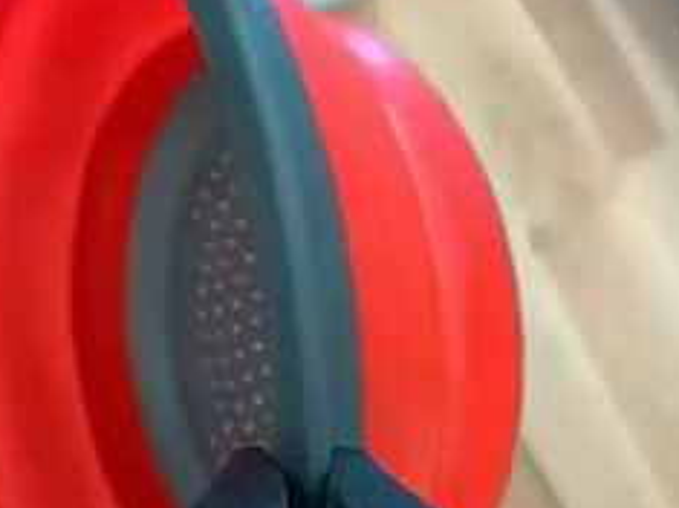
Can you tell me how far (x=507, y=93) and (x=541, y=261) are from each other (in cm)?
7.4

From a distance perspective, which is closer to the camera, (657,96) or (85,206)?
(85,206)

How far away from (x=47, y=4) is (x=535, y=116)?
25.4 cm

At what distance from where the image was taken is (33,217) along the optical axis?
19.8 cm

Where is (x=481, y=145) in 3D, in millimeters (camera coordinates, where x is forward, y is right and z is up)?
(401, 56, 44)

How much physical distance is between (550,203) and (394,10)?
4.59 inches

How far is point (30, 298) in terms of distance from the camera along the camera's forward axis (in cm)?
19.9

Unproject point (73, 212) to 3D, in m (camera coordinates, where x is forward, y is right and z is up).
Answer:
(0.198, -0.057, 0.009)

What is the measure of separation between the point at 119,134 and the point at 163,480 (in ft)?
0.236

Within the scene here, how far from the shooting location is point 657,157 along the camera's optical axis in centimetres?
38.0

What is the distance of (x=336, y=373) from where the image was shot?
0.350 ft

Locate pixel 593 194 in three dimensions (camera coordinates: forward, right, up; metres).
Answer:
(0.382, 0.097, 0.022)

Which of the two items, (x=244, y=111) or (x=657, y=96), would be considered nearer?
(x=244, y=111)

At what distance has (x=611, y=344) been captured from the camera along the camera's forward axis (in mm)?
361

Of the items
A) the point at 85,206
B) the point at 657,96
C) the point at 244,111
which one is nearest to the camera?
the point at 244,111

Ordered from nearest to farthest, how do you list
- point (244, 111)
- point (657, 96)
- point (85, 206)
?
1. point (244, 111)
2. point (85, 206)
3. point (657, 96)

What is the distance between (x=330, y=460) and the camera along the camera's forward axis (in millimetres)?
101

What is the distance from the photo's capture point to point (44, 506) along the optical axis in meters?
0.189

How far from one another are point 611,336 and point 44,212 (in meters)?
0.235

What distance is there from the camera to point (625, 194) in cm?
37.9

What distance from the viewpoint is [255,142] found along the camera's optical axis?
107 mm
